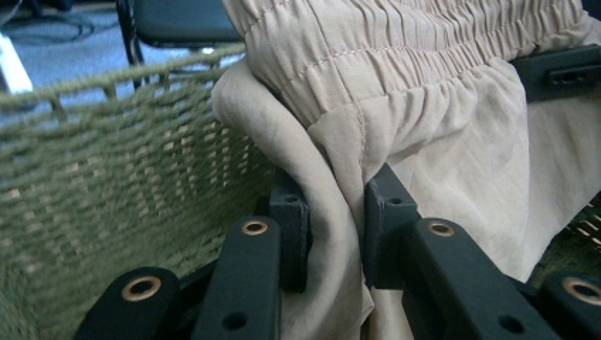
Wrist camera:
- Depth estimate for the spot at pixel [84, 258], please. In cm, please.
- Roughly 19.5 cm.
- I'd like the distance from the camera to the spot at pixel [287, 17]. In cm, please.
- Roughly 8.4 cm.
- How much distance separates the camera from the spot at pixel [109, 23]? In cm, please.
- Roughly 156.8 cm.
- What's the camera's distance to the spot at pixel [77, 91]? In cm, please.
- Roughly 13.7 cm.
